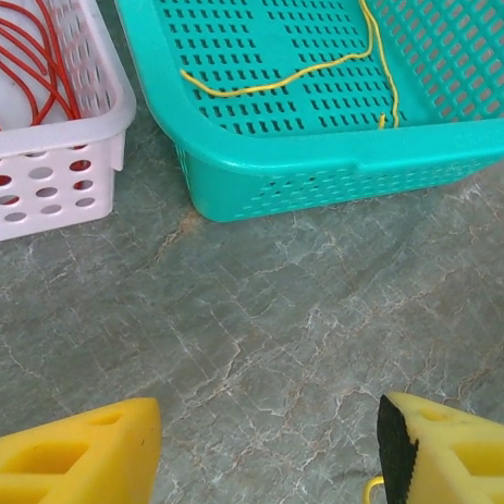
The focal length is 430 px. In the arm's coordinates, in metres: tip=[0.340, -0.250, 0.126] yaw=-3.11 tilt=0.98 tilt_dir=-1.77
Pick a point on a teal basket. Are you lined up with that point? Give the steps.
Teal basket: at (502, 77)
Going straight down, the gripper lands at: (188, 451)
Error right in the image ≈ 0.175 m
Error up in the image ≈ 0.221 m
Image right, in the arm's axes = (cos(yaw), sin(yaw)) = (cos(-3.11), sin(-3.11)) = (-1.000, -0.032)
Image up, in the arm's axes = (-sin(yaw), cos(yaw)) = (0.032, -1.000)
Move = error right × image right + error up × image up = 0.175 × (-1.000, -0.032) + 0.221 × (0.032, -1.000) = (-0.168, -0.227) m
New position = tip + move = (0.340, -0.250) + (-0.168, -0.227) = (0.172, -0.477) m
Length of the move = √((-0.168)² + (-0.227)²) = 0.282 m
Lined up (within 0.02 m)? 0.282 ≥ 0.02, so no
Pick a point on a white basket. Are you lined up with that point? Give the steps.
White basket: at (52, 170)
Going straight down, the gripper lands at: (188, 451)
Error right in the image ≈ -0.070 m
Error up in the image ≈ 0.095 m
Image right, in the arm's axes = (cos(yaw), sin(yaw)) = (cos(-3.11), sin(-3.11)) = (-1.000, -0.032)
Image up, in the arm's axes = (-sin(yaw), cos(yaw)) = (0.032, -1.000)
Move = error right × image right + error up × image up = -0.070 × (-1.000, -0.032) + 0.095 × (0.032, -1.000) = (0.073, -0.093) m
New position = tip + move = (0.340, -0.250) + (0.073, -0.093) = (0.413, -0.343) m
Length of the move = √(0.073² + (-0.093)²) = 0.118 m
Lined up (within 0.02 m)? 0.118 ≥ 0.02, so no
